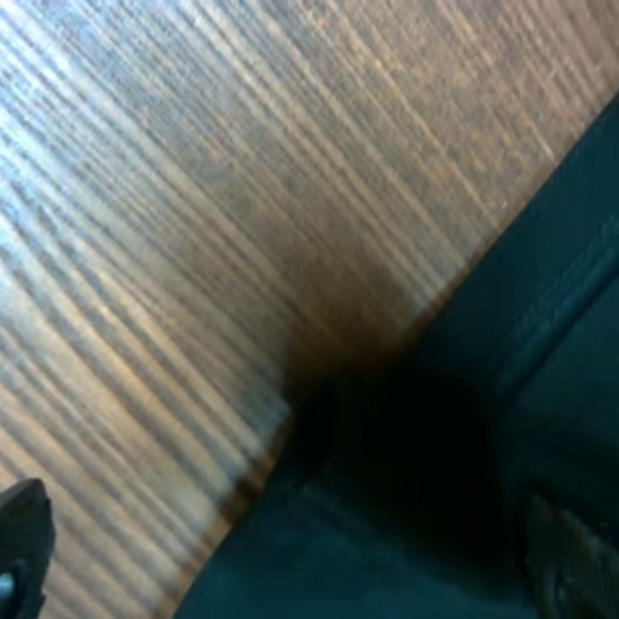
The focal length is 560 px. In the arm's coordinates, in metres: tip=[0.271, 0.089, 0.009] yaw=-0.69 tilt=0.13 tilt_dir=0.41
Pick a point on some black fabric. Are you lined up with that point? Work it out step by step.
Black fabric: pixel (618, 379)
Where the gripper would land: (280, 436)
Offset right in the picture: about 0.070 m
Offset up in the picture: about 0.012 m
Picture right, in the arm's axes = (cos(yaw), sin(yaw)) = (cos(-0.69), sin(-0.69)) = (0.771, -0.637)
Picture up, in the arm's axes = (-sin(yaw), cos(yaw)) = (0.637, 0.771)
Move = offset right * picture right + offset up * picture up = 0.070 * (0.771, -0.637) + 0.012 * (0.637, 0.771) = (0.062, -0.035) m
Goal = tip + move = (0.271, 0.089) + (0.062, -0.035) = (0.333, 0.054) m
Distance to move = sqrt(0.062^2 + (-0.035)^2) = 0.071 m
Lined up (within 0.02 m)? 0.071 >= 0.02, so no
